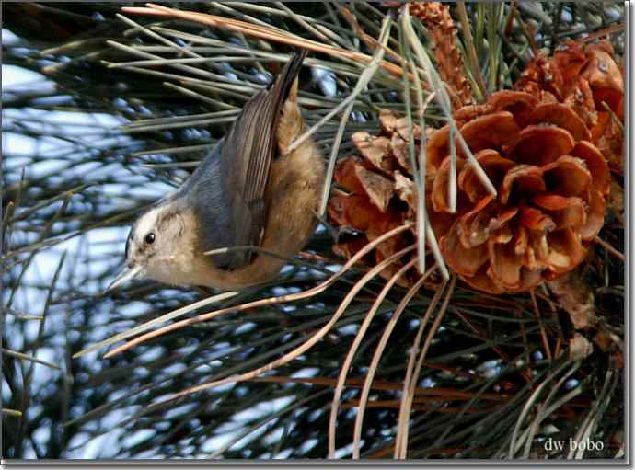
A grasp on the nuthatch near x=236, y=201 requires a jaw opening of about 2 inches.
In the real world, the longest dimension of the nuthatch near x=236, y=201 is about 4 inches.
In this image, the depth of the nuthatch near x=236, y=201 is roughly 18 inches.
